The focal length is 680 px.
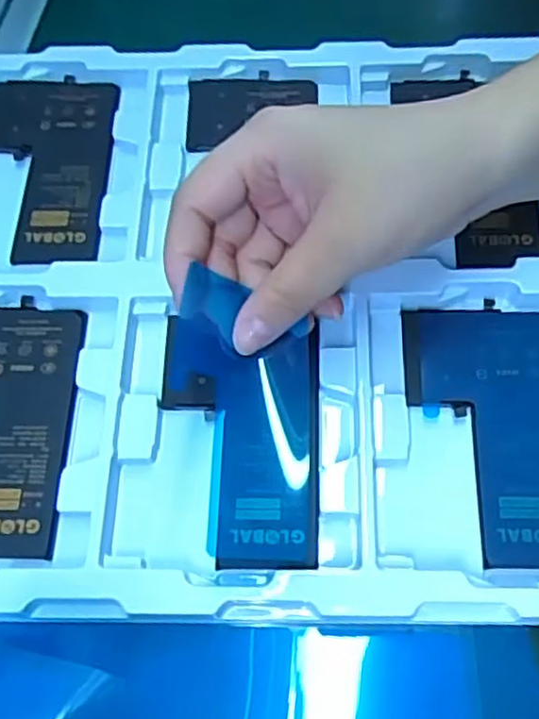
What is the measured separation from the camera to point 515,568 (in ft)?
0.817

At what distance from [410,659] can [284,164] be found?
0.183 meters

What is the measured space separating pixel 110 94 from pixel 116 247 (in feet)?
0.325

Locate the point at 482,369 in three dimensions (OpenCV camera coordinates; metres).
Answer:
(0.089, 0.004, 0.282)

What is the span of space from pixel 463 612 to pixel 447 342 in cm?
11.2

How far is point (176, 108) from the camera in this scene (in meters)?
0.359

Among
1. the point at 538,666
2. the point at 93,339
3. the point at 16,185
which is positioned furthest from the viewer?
the point at 16,185

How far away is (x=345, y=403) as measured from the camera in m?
0.285

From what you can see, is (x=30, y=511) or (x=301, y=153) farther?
(x=30, y=511)

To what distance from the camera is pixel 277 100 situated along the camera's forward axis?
35.7cm

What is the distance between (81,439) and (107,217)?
11.1cm

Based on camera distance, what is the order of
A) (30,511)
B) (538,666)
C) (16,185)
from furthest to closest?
(16,185), (30,511), (538,666)

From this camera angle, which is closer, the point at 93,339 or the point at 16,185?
the point at 93,339

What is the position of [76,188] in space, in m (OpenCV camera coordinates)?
(-0.092, -0.082, 0.340)

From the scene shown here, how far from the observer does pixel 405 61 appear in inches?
13.83

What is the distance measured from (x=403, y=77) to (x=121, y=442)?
23.1 centimetres

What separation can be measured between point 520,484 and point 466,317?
0.076 meters

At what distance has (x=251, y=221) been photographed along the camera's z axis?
0.275 meters

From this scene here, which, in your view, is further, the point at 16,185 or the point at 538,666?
the point at 16,185

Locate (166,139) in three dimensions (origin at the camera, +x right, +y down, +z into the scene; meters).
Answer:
(-0.051, -0.109, 0.349)

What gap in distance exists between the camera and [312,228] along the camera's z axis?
24.2cm

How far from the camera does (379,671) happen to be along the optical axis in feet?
0.779

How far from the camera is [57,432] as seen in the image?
0.926 feet
